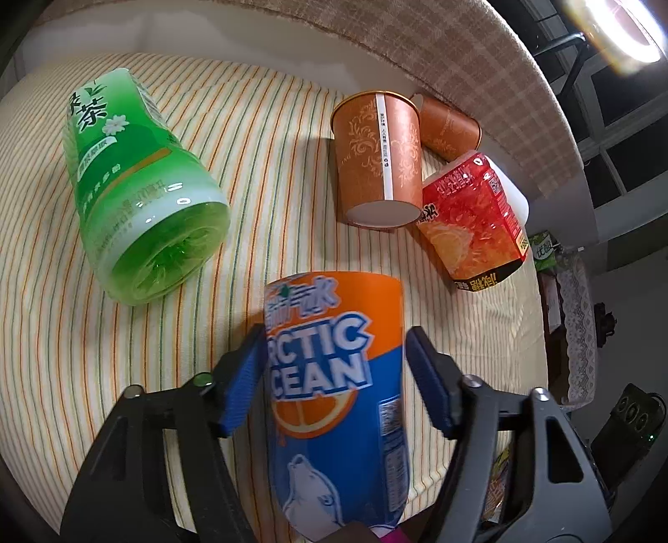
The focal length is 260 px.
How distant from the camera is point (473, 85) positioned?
21.2 cm

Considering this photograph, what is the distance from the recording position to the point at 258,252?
14.3 cm

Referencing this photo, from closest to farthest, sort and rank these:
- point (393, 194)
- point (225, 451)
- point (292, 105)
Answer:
point (225, 451) < point (393, 194) < point (292, 105)

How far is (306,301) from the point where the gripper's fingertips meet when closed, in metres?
0.05

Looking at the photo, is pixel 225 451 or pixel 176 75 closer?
pixel 225 451

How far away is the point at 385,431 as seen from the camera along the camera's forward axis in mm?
77

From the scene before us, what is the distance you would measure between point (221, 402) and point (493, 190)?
20.1 centimetres

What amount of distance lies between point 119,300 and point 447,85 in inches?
13.30

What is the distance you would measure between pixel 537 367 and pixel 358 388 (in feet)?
1.37

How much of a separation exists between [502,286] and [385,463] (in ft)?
0.97

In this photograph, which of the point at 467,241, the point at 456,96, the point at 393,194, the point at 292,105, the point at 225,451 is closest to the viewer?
the point at 225,451

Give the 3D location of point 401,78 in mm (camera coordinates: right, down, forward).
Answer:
(71, -201, 217)

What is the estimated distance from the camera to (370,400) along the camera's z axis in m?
0.08

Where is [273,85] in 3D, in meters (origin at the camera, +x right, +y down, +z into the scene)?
(-0.057, -0.166, 0.190)

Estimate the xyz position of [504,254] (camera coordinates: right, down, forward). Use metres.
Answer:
(0.128, -0.008, 0.164)

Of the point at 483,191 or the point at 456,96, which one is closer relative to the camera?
the point at 483,191

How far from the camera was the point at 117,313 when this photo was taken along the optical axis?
0.09 metres

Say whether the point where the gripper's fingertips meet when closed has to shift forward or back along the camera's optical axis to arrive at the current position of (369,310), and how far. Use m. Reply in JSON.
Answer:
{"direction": "back", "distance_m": 0.042}

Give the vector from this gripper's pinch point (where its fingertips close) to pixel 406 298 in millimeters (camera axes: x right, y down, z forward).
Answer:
(54, -10, 58)

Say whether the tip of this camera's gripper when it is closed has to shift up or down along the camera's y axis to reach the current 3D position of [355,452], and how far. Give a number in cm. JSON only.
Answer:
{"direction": "down", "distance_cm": 2.9}

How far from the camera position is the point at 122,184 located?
0.192ft

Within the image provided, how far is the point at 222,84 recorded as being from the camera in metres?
0.16

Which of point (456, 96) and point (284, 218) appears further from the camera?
point (456, 96)

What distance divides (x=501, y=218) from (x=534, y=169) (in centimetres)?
33.5

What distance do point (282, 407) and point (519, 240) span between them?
20.1 cm

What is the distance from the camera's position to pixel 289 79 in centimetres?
20.3

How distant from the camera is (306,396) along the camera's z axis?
0.08 meters
